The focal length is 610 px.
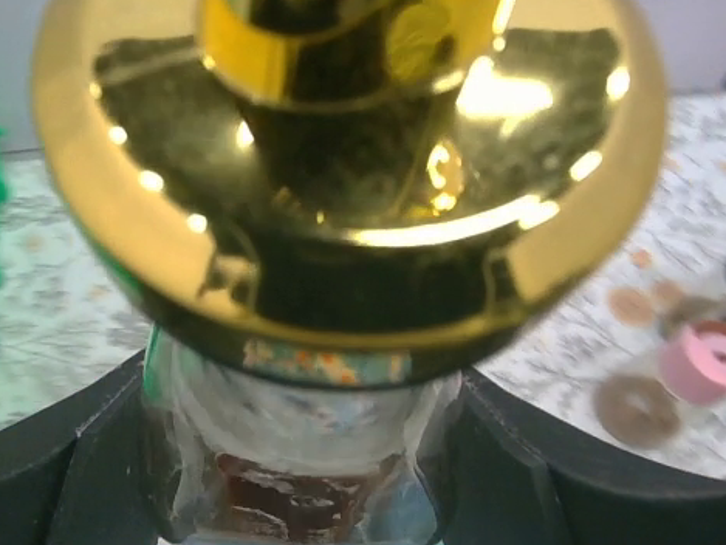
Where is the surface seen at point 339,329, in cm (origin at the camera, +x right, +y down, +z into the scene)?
(-0.2, 0.6, 6.0)

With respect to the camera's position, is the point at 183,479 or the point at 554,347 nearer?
the point at 183,479

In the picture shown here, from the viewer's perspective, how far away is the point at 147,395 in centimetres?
11.0

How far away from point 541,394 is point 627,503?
0.45 meters

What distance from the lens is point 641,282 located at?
552mm

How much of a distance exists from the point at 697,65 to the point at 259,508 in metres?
0.77

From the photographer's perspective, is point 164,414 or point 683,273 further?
point 683,273

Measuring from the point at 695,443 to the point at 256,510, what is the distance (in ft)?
1.54

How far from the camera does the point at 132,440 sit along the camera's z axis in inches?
4.11

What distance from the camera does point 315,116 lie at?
0.06m

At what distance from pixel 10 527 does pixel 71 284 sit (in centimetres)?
45.9

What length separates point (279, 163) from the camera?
0.06 metres

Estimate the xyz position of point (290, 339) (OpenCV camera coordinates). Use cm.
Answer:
(-0.7, 0.7, 6.0)

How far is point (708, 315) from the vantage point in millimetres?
501

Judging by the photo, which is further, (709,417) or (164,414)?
(709,417)

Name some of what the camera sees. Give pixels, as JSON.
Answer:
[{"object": "tall clear glass bottle", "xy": [302, 440]}]

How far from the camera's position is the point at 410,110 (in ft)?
0.20

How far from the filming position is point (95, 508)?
0.284 feet
